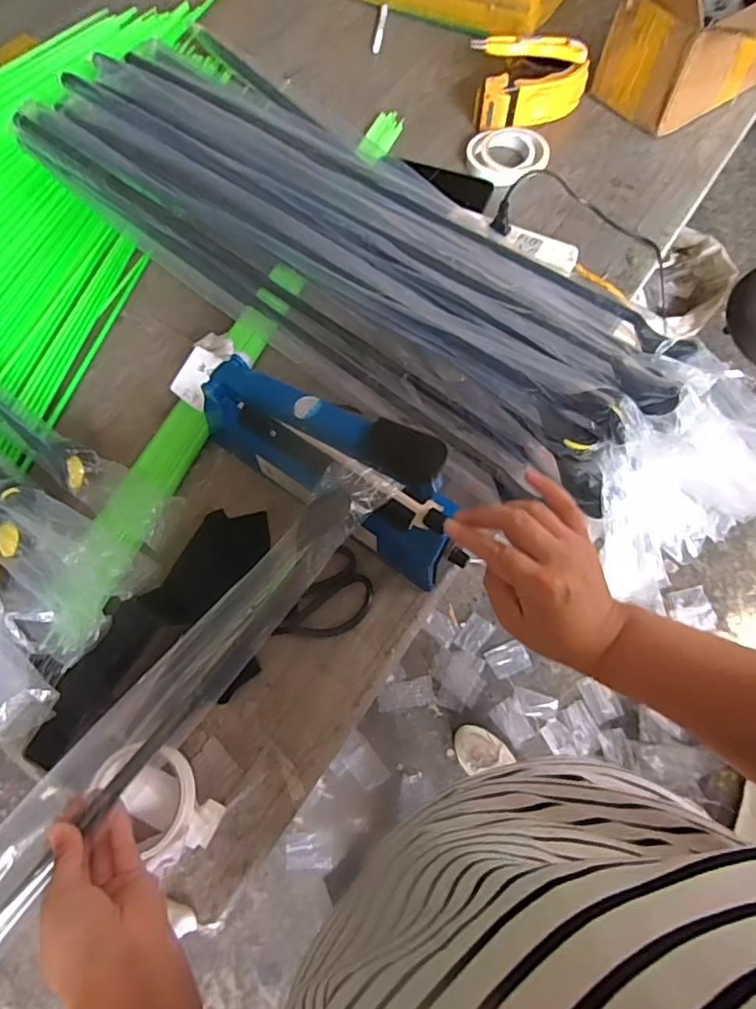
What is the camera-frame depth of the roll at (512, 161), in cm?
77.9
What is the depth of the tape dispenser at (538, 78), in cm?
79.9
